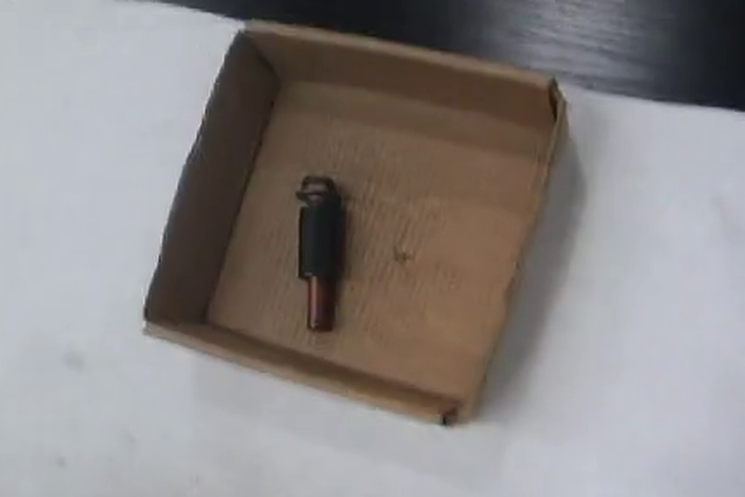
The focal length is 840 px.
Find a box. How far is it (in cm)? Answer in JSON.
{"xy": [299, 366], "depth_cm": 38.6}
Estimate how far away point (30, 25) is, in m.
0.479
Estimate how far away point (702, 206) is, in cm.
37.5
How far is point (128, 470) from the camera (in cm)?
43.1
